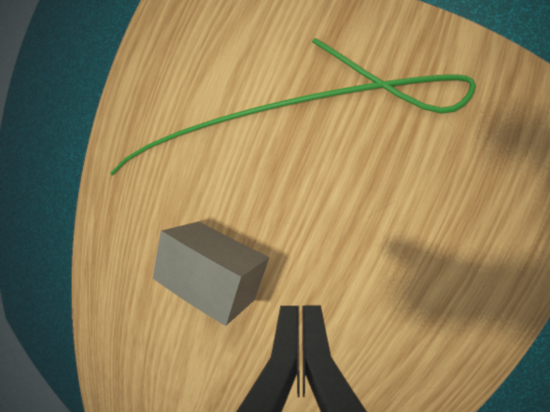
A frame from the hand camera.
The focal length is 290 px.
left or right of the jaws: the block at (209, 270)
left
the depth at the block at (209, 270), in inches? Leave out the unit.
7.2
Out of the surface at (335, 305) and the surface at (105, 201), which is closer to the end effector?
surface at (335, 305)
